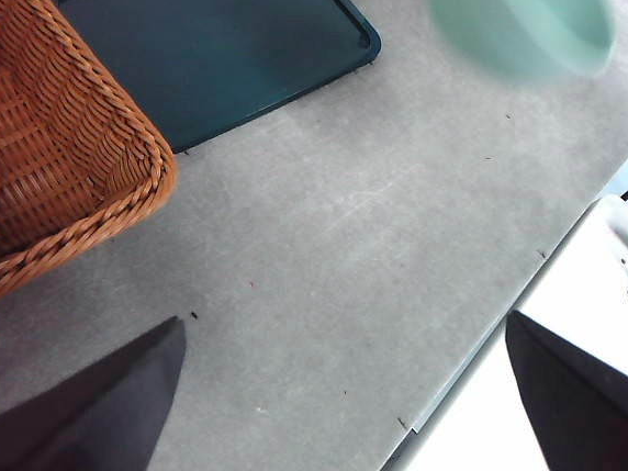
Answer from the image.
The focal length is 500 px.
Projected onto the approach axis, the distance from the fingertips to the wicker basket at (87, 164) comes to 207 mm.
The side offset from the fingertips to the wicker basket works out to 168 mm to the left.
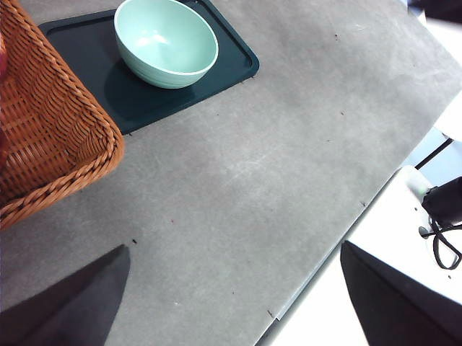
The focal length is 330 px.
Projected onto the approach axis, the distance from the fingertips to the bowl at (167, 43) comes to 368 mm.
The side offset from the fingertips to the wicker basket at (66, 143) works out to 166 mm to the left.
